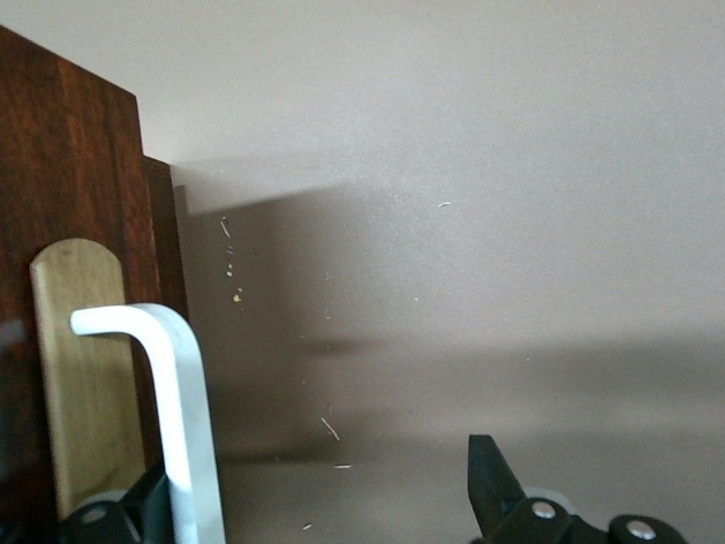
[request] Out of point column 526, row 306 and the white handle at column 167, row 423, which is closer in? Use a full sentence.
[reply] Of the two, point column 526, row 306 and the white handle at column 167, row 423, the one nearest the camera is the white handle at column 167, row 423.
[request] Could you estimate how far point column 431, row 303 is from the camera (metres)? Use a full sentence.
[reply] Point column 431, row 303 is at a depth of 0.255 metres.
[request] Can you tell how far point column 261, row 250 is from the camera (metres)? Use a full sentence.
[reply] The camera is separated from point column 261, row 250 by 0.282 metres.
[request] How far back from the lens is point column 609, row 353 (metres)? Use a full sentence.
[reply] From the lens, point column 609, row 353 is about 0.231 metres away.
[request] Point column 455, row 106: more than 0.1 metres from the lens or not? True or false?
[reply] True.
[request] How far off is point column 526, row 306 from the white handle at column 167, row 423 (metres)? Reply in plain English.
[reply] Straight-line distance, the white handle at column 167, row 423 to point column 526, row 306: 0.187 metres.
